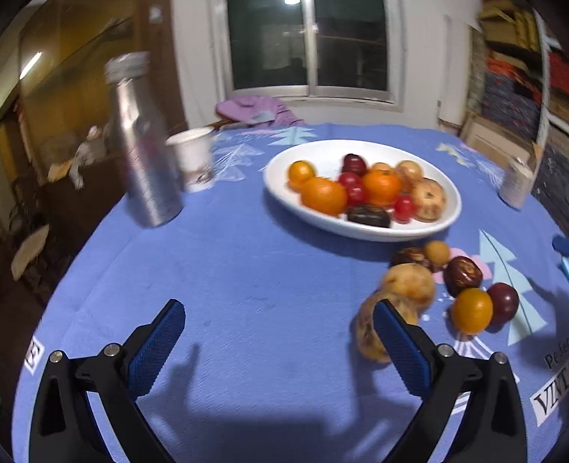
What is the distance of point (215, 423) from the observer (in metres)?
0.099

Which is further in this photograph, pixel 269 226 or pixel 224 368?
pixel 269 226

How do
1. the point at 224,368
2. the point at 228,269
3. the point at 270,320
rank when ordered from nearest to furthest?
1. the point at 224,368
2. the point at 270,320
3. the point at 228,269

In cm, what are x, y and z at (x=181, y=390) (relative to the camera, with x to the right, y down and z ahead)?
(-6.8, 10.5, 11.4)

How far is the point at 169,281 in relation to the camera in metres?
0.190

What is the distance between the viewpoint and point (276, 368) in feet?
0.432

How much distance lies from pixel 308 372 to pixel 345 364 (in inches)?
1.02

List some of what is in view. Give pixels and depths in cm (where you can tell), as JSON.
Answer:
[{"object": "blue-clothed worktop", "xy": [244, 276], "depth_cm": 19.6}, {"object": "white oval ceramic bowl", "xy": [281, 186]}]

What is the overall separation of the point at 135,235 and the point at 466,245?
405 millimetres

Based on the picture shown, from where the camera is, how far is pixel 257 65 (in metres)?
1.197

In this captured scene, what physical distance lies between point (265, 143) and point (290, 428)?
1.557 feet

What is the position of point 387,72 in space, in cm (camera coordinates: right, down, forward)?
(69.1, -106.3, 114.7)

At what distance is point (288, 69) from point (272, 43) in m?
0.218

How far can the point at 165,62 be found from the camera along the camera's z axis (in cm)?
86.3

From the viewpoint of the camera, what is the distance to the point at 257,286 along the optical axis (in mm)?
187

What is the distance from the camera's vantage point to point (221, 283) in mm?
190

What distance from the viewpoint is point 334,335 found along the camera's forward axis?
150 mm

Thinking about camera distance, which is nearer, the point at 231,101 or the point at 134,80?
the point at 134,80
